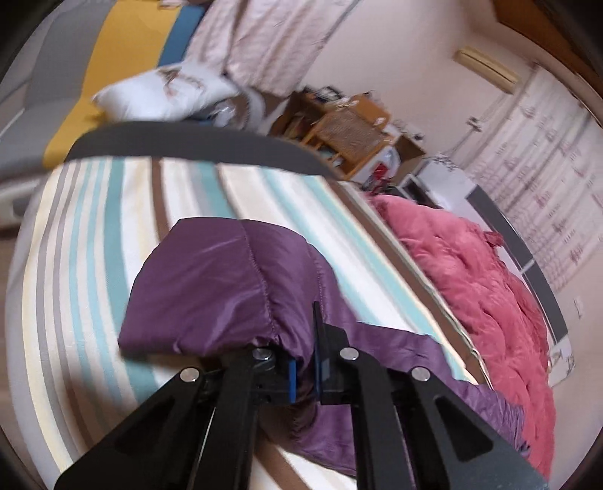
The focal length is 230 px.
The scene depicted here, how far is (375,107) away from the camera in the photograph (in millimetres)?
1493

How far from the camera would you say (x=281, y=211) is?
22.7 centimetres

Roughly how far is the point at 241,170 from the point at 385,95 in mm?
2268

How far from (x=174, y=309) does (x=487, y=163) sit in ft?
8.267

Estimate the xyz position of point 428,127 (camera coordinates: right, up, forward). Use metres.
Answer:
(1.393, 1.365, 1.977)

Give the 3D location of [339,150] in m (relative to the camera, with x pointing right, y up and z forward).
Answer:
(0.204, 0.539, 1.120)

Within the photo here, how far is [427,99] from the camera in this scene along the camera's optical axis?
1898 millimetres

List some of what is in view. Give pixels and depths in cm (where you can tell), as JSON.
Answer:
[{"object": "white pillow", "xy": [165, 89], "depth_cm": 48.3}, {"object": "striped sheet", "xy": [94, 244]}, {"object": "wooden chair", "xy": [346, 136], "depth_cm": 109.4}, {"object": "purple jacket", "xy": [226, 286], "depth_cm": 10.2}]

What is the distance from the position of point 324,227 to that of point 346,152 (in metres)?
1.003

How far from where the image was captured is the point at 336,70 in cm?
136.6

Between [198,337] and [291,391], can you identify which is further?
[198,337]

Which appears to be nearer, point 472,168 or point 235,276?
point 235,276

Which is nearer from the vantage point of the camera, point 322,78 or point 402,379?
point 402,379

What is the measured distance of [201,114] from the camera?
26.44 inches

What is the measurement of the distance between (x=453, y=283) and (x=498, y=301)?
0.286 metres

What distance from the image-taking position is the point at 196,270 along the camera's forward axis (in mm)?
107

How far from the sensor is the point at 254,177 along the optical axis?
0.247 metres

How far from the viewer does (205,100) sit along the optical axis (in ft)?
2.047
